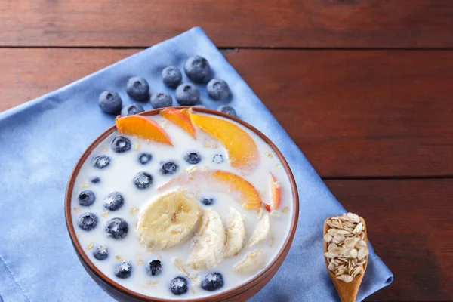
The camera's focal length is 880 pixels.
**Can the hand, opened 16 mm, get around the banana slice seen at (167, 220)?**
nope

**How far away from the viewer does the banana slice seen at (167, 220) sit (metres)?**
0.500 m, roughly.

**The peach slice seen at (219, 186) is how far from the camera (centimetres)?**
The peach slice seen at (219, 186) sits about 52.3 cm away.

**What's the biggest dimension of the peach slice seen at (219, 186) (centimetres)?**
Best guess, 5.5 cm.

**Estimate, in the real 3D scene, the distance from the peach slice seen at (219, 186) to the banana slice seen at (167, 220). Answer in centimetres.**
Somewhere around 4.2 cm.

